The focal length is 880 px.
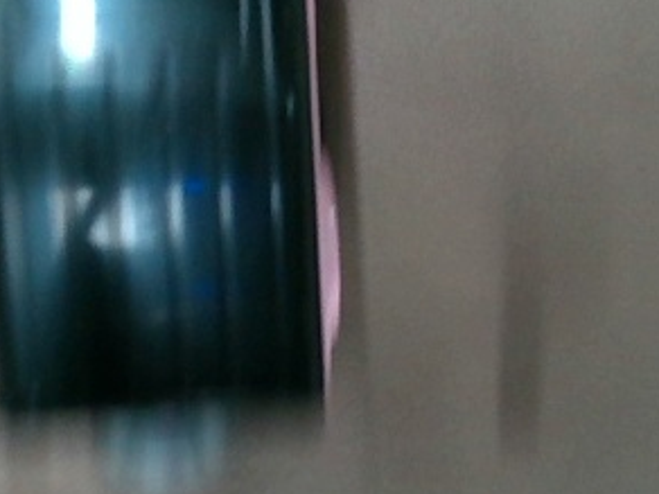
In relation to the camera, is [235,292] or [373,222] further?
[373,222]

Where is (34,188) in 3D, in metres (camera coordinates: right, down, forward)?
(-0.044, -0.009, 0.130)

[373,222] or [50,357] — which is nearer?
[50,357]

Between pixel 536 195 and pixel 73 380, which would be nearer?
pixel 73 380

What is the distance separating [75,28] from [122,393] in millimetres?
56

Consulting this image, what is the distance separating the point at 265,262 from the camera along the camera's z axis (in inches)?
5.28

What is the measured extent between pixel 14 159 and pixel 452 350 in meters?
0.085

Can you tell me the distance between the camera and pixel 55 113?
0.420ft

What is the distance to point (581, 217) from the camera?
16.5 cm

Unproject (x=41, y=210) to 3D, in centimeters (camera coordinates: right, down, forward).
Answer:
(-4.3, -0.5, 13.0)

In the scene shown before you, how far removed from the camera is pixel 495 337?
6.54 inches

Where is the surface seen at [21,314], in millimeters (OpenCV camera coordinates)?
(-47, 10, 133)

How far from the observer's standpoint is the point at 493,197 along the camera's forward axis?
0.163m

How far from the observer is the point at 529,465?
16.9 cm

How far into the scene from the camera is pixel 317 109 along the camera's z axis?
0.519ft

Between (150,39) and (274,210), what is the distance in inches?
1.23

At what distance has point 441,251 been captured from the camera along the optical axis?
0.163 m

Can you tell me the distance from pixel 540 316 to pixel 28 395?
0.093 m

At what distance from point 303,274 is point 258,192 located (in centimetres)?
1.5

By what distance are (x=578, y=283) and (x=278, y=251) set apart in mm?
64

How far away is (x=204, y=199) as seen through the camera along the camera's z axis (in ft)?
0.431
